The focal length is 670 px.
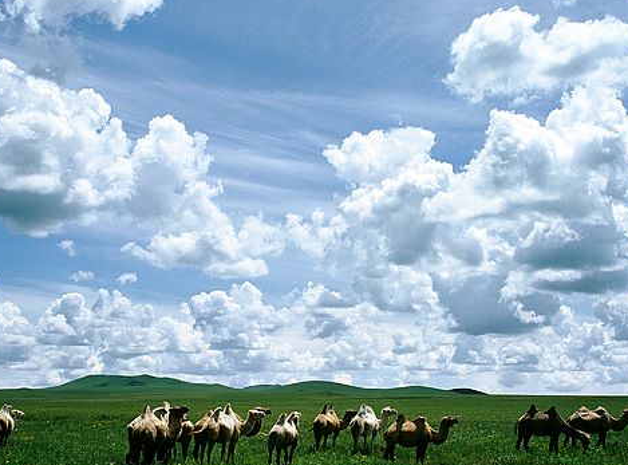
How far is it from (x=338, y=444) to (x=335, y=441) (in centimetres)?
65

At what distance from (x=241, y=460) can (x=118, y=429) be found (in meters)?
19.4

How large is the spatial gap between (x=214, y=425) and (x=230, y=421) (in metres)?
1.00

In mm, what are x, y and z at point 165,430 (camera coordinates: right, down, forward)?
(-5104, 6901, 23515)

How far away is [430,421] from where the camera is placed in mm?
53402

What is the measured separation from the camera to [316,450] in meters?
28.8

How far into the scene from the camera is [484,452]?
27.2m

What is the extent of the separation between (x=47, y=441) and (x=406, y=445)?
58.0 ft

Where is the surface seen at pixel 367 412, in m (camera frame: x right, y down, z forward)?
(2.48, 8.22, 30.20)

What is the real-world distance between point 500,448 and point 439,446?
8.86 feet

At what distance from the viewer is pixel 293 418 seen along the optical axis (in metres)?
25.0

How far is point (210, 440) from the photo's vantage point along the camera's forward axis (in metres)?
25.3

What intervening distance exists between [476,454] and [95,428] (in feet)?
89.3

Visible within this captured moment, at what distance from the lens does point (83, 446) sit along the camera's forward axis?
2990 centimetres

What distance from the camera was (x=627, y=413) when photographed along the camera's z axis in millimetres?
34172

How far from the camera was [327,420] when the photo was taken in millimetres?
30829

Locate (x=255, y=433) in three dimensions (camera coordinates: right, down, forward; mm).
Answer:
(-3261, 11356, 37749)

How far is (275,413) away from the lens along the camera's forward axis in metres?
76.1
